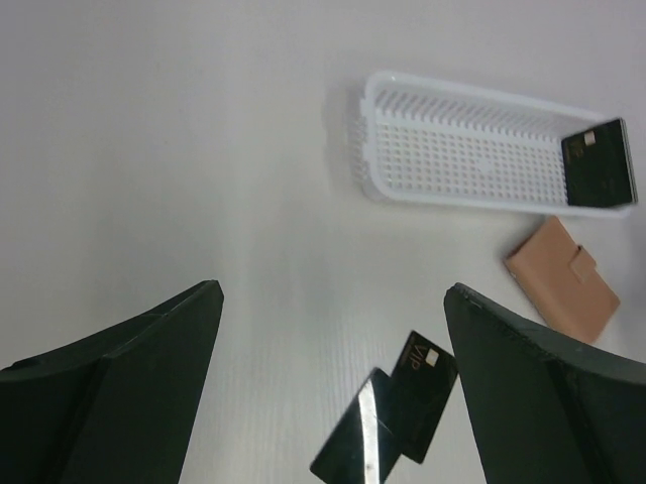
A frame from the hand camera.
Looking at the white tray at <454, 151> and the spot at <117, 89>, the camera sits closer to the spot at <117, 89>.
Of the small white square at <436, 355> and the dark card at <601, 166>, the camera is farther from the dark card.
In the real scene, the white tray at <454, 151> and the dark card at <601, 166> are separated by 14.5 cm, point to point.
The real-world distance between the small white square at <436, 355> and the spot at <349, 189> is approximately 15.1 cm.
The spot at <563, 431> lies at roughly 7.2 cm from the camera.
